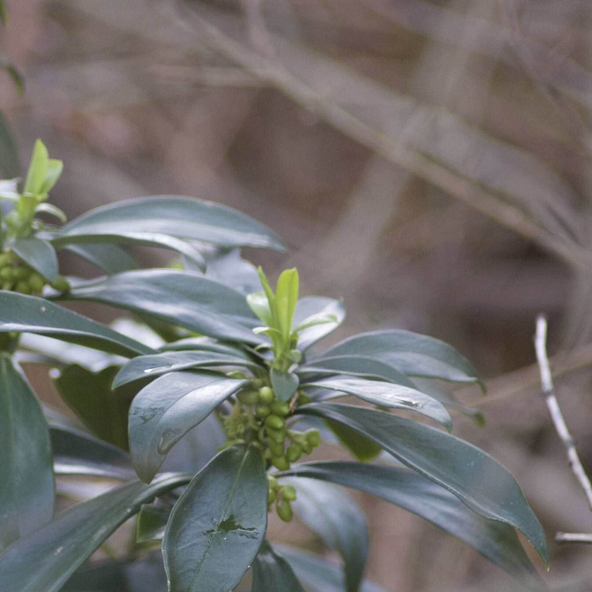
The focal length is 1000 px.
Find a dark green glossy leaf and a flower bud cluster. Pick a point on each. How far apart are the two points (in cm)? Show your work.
Dark green glossy leaf: at (432, 512), depth ~ 28.6 cm
Flower bud cluster: at (271, 435), depth ~ 28.4 cm
Offset in the image plane ~ 5.2 cm
Depth offset = 28.6 - 28.4 = 0.2 cm
Distance = sqrt(offset in the image plane**2 + depth offset**2) = sqrt(5.2**2 + 0.2**2) = 5.2 cm
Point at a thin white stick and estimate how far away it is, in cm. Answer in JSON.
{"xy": [565, 433], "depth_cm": 32.2}
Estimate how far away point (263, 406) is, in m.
0.286
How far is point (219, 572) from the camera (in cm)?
24.4
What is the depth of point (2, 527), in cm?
27.3
